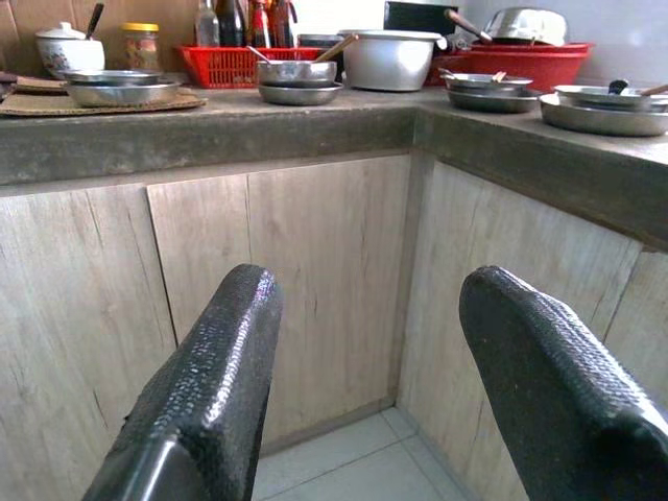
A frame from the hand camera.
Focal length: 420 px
depth reading for the spot at pixel <317, 16>: 45.7 in
lens-to-spot at pixel <84, 299> distance: 25.5 in
the spot at pixel <297, 113> camera range: 26.5 in
est. distance the spot at pixel <84, 299> to the spot at pixel <297, 113>: 17.3 in
